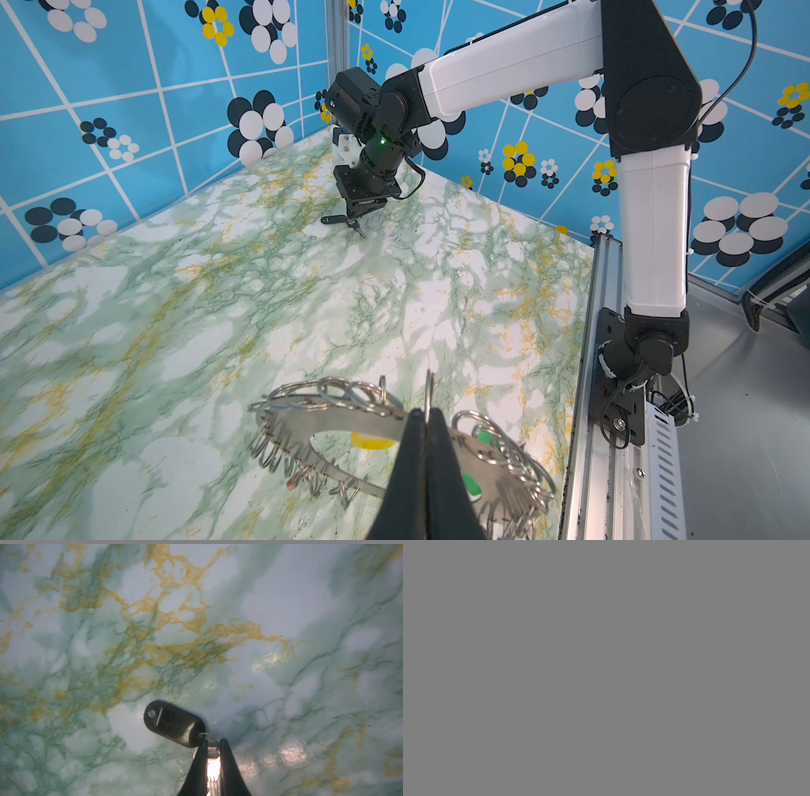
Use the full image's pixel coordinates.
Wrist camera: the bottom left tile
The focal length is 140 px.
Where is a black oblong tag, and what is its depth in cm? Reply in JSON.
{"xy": [174, 722], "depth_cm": 10.2}
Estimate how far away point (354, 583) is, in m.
0.08
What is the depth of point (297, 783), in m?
0.10
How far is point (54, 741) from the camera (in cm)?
12.8
